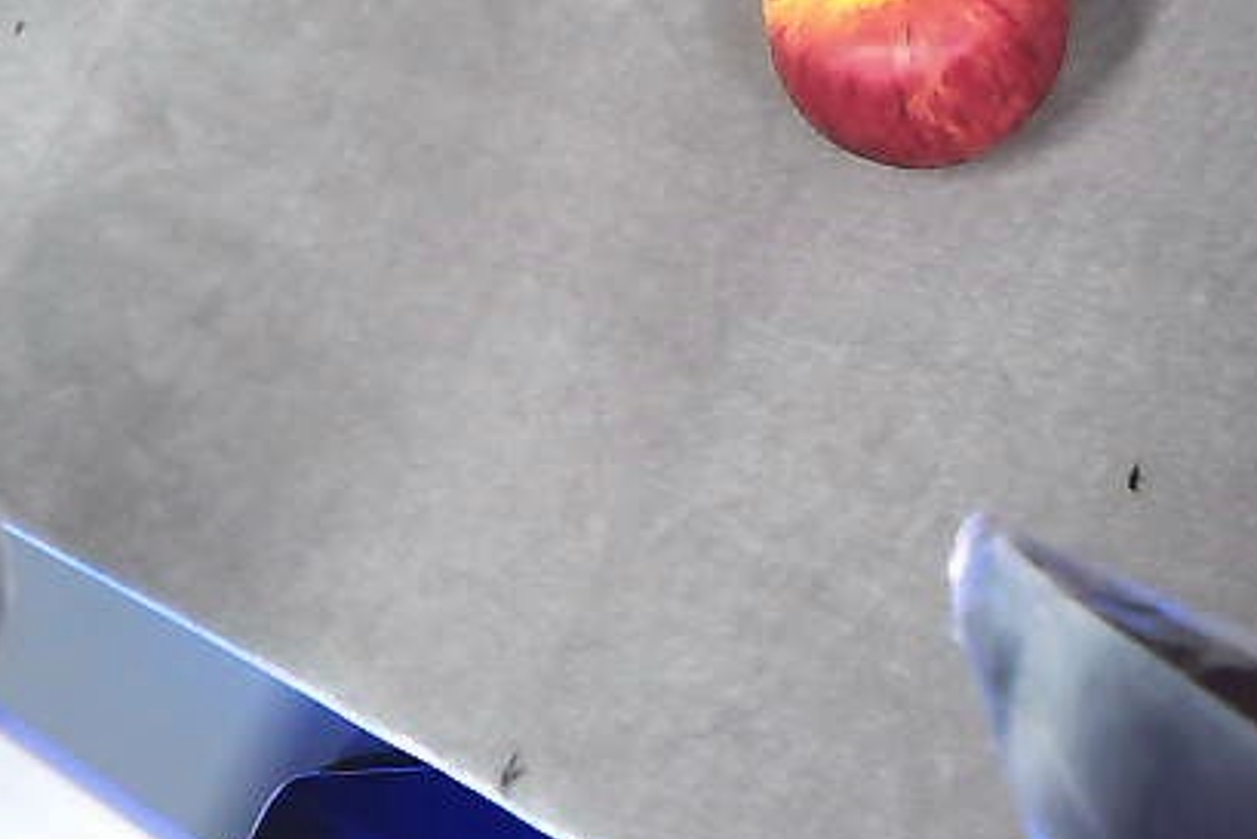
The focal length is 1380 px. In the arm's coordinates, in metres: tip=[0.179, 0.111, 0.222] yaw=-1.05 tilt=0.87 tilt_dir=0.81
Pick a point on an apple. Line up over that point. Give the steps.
Apple: at (917, 7)
Going straight down, the gripper lands at: (783, 797)
Offset right in the image ≈ 0.051 m
Offset up in the image ≈ 0.160 m
Image right, in the arm's axes = (cos(yaw), sin(yaw)) = (cos(-1.05), sin(-1.05)) = (0.498, -0.867)
Image up, in the arm's axes = (-sin(yaw), cos(yaw)) = (0.867, 0.498)
Move = offset right × image right + offset up × image up = 0.051 × (0.498, -0.867) + 0.160 × (0.867, 0.498) = (0.164, 0.035) m
New position = tip + move = (0.179, 0.111) + (0.164, 0.035) = (0.343, 0.146) m
Distance to move = √(0.164² + 0.035²) = 0.168 m
Lined up to begin with (within 0.02 m)? 0.168 ≥ 0.02, so no
